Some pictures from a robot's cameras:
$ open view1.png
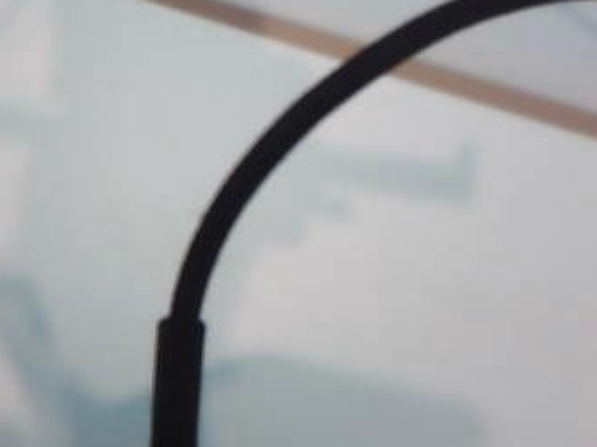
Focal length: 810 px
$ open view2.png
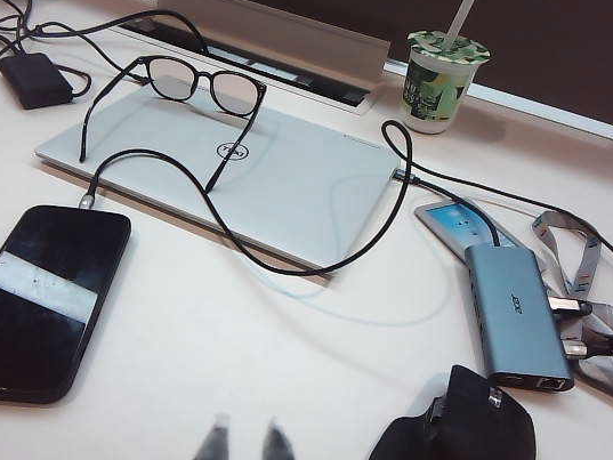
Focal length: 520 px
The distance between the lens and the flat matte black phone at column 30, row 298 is 34cm.
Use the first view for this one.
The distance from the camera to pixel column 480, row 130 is 28cm.
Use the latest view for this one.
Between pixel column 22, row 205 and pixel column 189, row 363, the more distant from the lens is pixel column 22, row 205.
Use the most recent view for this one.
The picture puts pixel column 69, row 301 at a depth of 34cm.
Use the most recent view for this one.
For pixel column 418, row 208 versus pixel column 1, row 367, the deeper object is pixel column 418, row 208.
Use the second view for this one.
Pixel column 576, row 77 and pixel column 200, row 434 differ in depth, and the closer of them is pixel column 200, row 434.
